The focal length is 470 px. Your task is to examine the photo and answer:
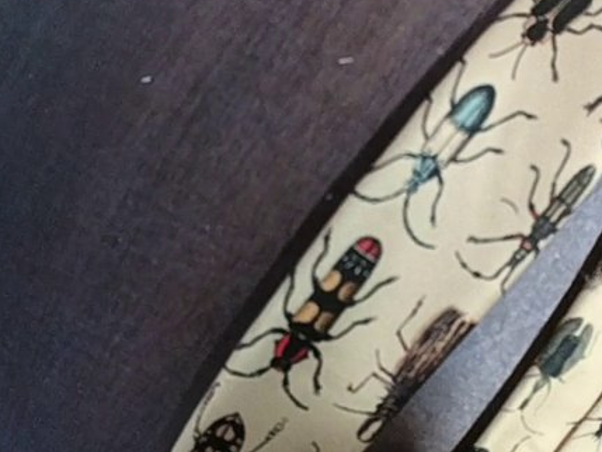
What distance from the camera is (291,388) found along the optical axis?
3.47 inches

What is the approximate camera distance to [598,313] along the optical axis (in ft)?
0.279

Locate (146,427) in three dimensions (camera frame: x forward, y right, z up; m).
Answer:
(0.098, -0.036, -0.045)

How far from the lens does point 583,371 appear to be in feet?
0.285

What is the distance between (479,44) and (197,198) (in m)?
0.063

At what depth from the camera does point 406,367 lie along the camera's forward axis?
0.284 ft

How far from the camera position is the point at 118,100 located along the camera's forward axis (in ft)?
0.299

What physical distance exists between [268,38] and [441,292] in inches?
2.33

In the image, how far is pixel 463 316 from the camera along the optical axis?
8.5 centimetres

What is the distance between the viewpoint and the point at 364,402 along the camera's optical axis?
0.088m

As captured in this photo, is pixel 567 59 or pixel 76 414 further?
pixel 76 414

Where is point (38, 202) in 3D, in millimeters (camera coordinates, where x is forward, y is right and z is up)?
(95, -59, 5)

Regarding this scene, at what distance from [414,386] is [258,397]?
31 mm

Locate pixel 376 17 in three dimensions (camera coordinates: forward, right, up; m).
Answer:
(0.086, 0.014, 0.041)

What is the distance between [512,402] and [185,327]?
0.071 meters

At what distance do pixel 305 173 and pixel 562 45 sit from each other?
57 mm

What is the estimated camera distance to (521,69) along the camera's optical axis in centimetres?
8.0

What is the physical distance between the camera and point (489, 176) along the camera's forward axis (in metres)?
0.082
